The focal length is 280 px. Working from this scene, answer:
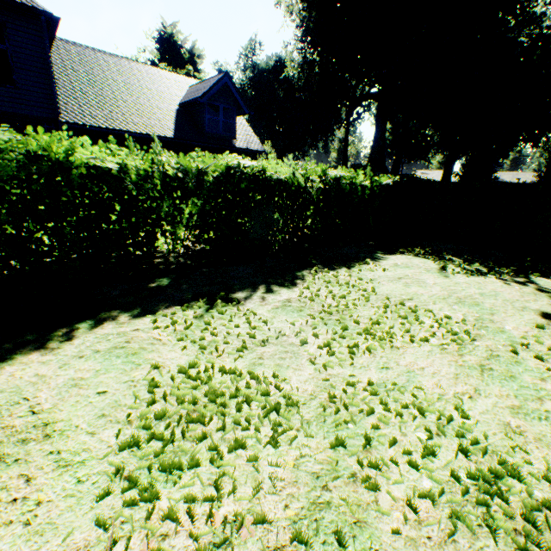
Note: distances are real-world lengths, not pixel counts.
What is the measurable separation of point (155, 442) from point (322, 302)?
3418 mm

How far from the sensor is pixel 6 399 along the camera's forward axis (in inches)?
93.0

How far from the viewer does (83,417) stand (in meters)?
2.25

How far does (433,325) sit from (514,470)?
87.0 inches

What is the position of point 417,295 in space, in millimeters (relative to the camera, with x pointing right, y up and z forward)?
(2744, -390, 5305)

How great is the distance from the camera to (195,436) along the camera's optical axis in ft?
6.91

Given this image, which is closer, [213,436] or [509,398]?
[213,436]

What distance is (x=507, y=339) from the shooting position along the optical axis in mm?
4070

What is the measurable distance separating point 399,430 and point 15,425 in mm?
3169

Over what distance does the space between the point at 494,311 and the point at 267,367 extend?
14.3 feet

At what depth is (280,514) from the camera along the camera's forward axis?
1.74 m

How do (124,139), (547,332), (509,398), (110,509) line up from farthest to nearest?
(124,139) → (547,332) → (509,398) → (110,509)

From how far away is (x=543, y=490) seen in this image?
6.89 feet

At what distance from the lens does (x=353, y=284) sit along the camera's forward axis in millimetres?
5430

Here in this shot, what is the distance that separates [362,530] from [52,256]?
498cm

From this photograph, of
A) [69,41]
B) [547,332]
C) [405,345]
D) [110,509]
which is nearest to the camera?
[110,509]

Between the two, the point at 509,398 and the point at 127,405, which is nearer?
the point at 127,405

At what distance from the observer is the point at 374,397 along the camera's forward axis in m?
2.94

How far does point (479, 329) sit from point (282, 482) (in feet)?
13.0

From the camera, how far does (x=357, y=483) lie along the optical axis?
2.01 metres

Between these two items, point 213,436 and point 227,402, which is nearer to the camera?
point 213,436

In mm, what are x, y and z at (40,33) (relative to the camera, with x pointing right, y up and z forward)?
(-8622, 8907, 10125)

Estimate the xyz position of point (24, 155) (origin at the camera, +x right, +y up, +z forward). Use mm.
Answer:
(-3647, 1745, 4004)
